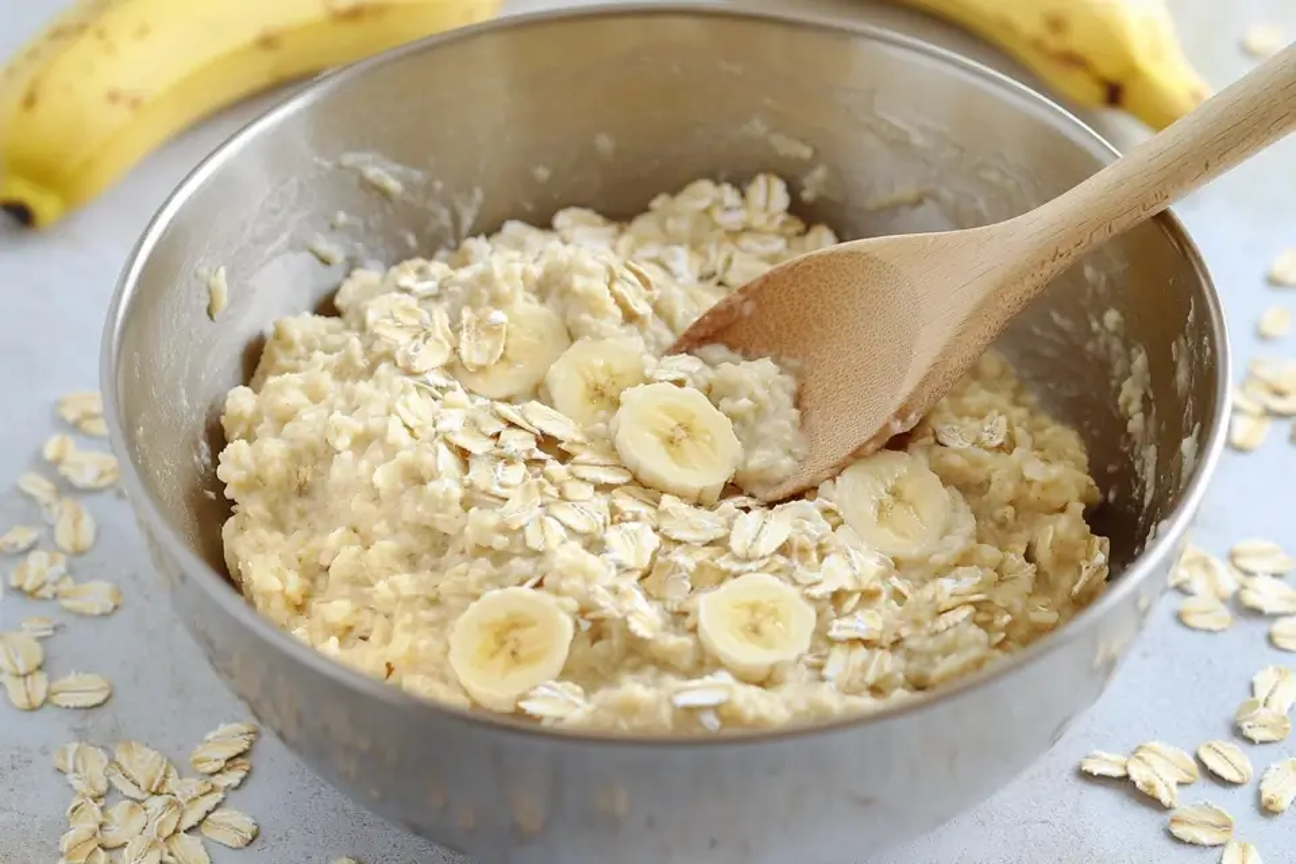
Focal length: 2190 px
Input: Between point [228, 286] and the banana slice at pixel [675, 440], what's the distance? In centimetres, please.
Output: 11.0 cm
Input: Give me the depth of point [870, 390]. In centimetres, please.
Output: 47.8 cm
Input: Does the banana slice at pixel [675, 440] lie beyond 61 cm of the camera?
Output: No
Input: What distance separates point [582, 303] from point [870, 390]? In centimetres, please.
Output: 6.8 cm
